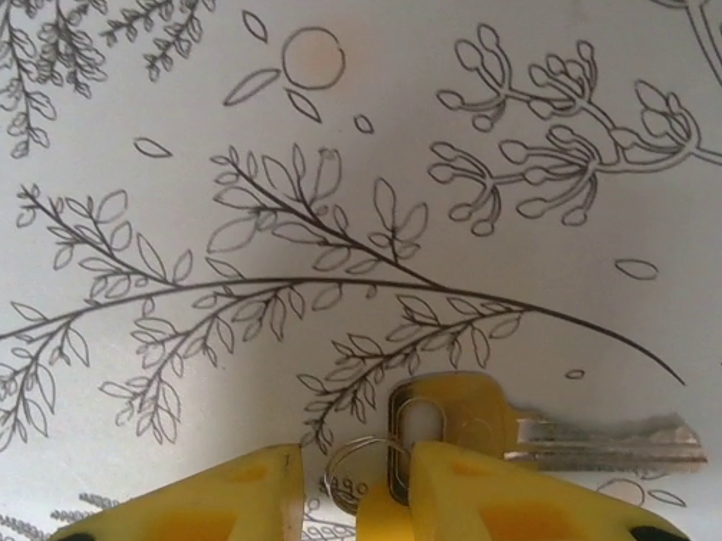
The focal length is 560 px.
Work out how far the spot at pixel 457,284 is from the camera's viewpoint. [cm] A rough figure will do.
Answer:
I'd say 9cm.
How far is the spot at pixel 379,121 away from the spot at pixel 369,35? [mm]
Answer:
My estimate is 12mm.
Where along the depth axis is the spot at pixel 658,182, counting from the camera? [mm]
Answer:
It's 84mm away.
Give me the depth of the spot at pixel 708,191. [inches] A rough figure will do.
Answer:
I'd say 3in.
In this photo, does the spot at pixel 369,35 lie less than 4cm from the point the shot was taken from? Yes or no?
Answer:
no
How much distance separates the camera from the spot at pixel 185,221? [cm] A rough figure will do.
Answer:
The spot at pixel 185,221 sits about 9cm away.
